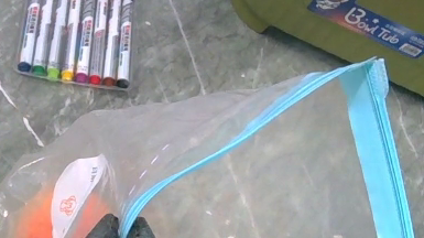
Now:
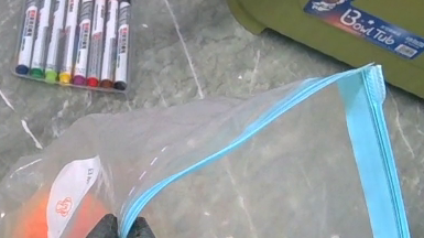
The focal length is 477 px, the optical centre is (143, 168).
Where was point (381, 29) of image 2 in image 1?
[386, 28]
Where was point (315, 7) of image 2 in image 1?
[319, 5]
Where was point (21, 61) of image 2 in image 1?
[23, 58]
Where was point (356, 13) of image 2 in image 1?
[360, 12]
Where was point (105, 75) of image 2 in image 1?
[107, 73]
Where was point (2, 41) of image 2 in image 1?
[4, 38]
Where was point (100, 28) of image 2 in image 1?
[103, 25]
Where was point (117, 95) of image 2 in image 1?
[119, 93]
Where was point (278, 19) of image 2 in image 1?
[281, 17]
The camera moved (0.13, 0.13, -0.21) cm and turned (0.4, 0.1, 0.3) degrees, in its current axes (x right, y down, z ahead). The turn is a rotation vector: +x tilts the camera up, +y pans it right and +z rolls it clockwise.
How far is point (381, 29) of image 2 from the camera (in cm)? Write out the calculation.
Same point in image 1: (386, 28)
Lens distortion: small
With the camera's turn undone = (386, 28) rotated by (-0.4, -0.1, -0.3) degrees = (384, 30)
Parallax in x = 384 - 381 = 3 px, too small to triangulate
Depth by eye: about 43.7 cm
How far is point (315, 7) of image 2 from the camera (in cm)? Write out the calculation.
Same point in image 1: (319, 5)
Lens distortion: small
With the camera's turn undone = (319, 5) rotated by (-0.4, -0.1, -0.3) degrees = (317, 8)
Parallax in x = 317 - 315 = 2 px, too small to triangulate
Depth by eye: about 43.9 cm
